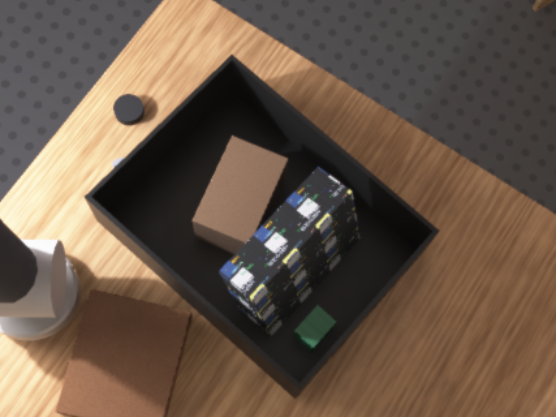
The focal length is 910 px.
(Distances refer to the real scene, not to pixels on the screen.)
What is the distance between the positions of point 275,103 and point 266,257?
0.26m

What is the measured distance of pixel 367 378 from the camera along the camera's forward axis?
1341 mm

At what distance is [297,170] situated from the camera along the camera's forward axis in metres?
1.43

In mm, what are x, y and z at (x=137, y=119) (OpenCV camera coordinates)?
(-217, -138, 1432)

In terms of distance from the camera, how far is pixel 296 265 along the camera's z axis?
1246mm

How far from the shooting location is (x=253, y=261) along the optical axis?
48.10 inches

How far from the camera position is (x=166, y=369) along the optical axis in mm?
1294

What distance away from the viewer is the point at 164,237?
139.0cm

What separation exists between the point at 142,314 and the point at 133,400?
0.12 metres

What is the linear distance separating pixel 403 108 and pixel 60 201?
4.059 feet

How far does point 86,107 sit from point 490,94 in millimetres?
1327

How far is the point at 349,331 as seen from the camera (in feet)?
4.07

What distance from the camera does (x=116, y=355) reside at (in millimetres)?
1298

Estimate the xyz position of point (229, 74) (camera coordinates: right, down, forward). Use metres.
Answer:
(-0.072, -0.201, 1.391)

